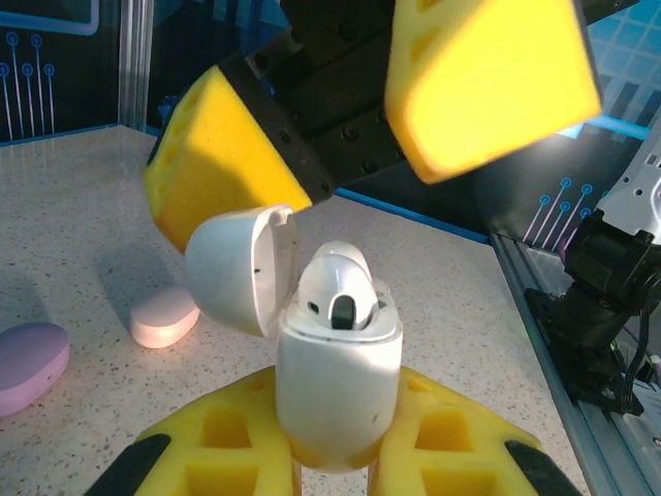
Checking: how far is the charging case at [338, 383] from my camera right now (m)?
Close to 0.056 metres.
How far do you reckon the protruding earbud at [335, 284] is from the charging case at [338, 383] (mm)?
I get 14 millimetres.
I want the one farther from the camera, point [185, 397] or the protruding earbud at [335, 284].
Point [185, 397] is deeper.
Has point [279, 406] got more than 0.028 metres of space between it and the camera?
Yes
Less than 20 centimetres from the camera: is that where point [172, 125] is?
Yes
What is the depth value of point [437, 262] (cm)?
About 56.2 centimetres from the camera.
